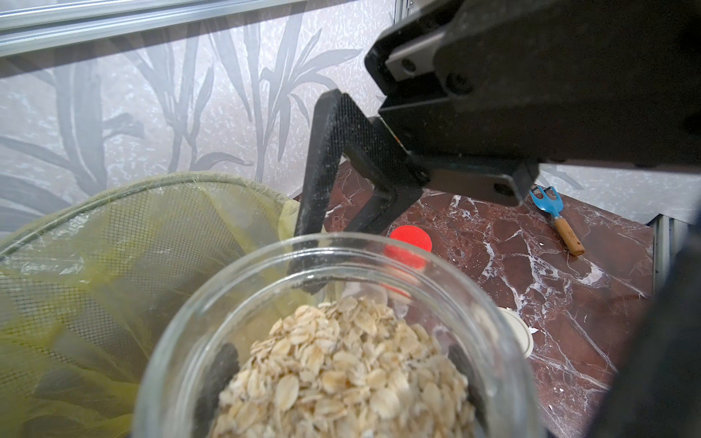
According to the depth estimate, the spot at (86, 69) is 30.9 centimetres from the camera.
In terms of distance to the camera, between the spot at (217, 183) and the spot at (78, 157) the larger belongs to the spot at (78, 157).
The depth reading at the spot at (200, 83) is 41.0 centimetres.
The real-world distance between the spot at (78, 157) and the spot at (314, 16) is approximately 47.0 centimetres.
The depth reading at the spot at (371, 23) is 64.5 centimetres.
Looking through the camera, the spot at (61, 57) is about 29.0 centimetres away.
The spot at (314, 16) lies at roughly 51.4 centimetres from the camera.
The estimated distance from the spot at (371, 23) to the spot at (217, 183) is 62.9 centimetres.
